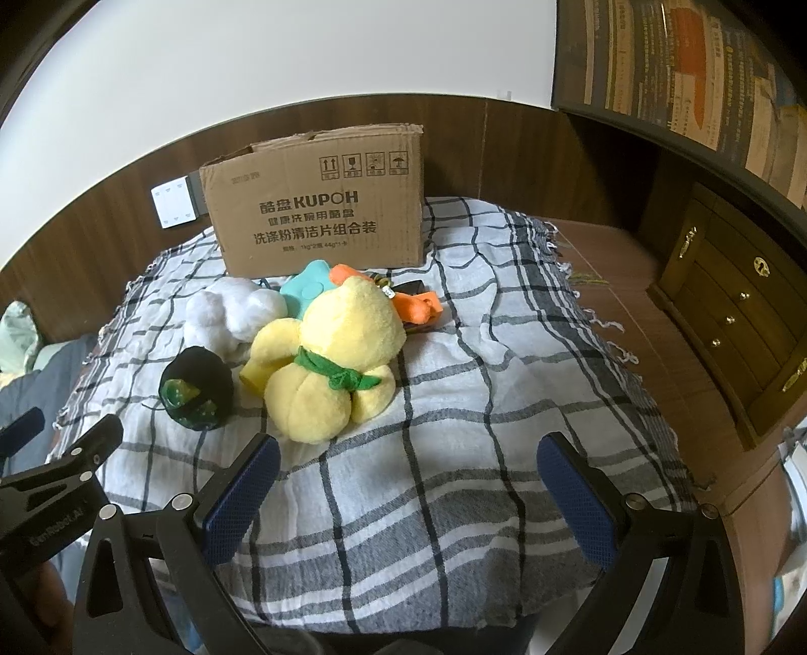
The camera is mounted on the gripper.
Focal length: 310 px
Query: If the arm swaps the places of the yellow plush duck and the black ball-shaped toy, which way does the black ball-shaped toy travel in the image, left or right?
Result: Right.
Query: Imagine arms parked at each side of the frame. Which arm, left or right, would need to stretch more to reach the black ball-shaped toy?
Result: Right.
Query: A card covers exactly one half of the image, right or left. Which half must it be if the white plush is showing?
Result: Right.
